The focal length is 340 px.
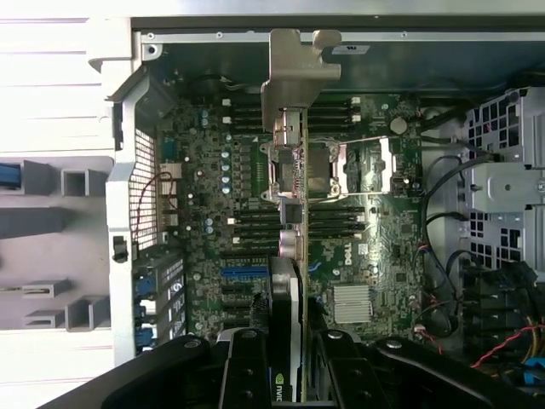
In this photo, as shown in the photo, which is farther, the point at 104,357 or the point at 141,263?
the point at 104,357

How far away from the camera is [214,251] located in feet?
1.29

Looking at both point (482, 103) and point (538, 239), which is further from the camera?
point (482, 103)

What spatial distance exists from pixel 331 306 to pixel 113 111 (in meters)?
0.31

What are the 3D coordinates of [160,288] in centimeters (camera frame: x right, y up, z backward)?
(-9.8, -7.0, -29.3)

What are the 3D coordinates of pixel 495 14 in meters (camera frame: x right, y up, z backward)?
(0.170, 0.147, -0.252)

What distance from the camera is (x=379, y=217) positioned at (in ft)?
1.31

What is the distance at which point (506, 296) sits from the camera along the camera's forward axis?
12.97 inches

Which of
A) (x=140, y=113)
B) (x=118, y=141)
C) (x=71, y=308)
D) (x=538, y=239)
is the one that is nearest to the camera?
(x=118, y=141)

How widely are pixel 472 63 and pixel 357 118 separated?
0.12 metres

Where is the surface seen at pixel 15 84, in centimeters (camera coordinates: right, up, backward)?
(-31.2, 15.1, -40.4)

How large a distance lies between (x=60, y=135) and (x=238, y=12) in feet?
0.95

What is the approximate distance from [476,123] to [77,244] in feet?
1.64

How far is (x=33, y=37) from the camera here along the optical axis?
1.325 feet

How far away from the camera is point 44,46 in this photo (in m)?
0.40

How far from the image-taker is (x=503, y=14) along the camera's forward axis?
25.3 centimetres

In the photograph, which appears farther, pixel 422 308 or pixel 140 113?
pixel 422 308

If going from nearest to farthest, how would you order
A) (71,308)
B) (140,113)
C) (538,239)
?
(140,113) < (538,239) < (71,308)

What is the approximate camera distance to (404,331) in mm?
403

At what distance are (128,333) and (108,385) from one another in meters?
0.18

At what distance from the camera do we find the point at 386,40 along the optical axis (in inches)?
9.78

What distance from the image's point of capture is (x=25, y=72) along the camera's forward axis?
1.326 feet

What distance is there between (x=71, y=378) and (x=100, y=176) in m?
0.25
